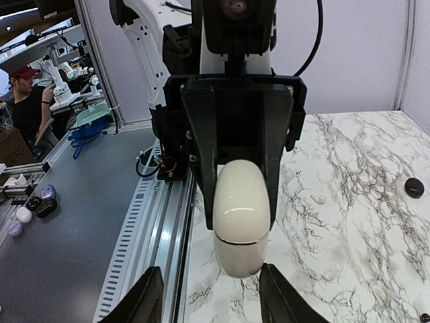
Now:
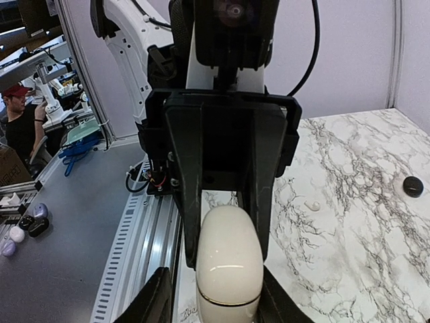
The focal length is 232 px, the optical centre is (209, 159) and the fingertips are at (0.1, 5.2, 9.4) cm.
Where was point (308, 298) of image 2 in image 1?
[311, 286]
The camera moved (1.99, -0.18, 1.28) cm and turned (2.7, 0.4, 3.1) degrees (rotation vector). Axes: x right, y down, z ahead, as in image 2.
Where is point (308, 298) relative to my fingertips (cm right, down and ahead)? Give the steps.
Match in image 1: (311, 286)
Lens distortion: too large to triangulate
Depth by eye ≈ 26.0 cm
Right of the camera ≈ 13.6 cm
Down from the camera ≈ 19.0 cm
From the fingertips = (right, down, depth) − fingertips = (13.6, 19.0, 26.0) − (0.1, 5.2, 9.4) = (13.5, 13.8, 16.6) cm
Between the fingers? no
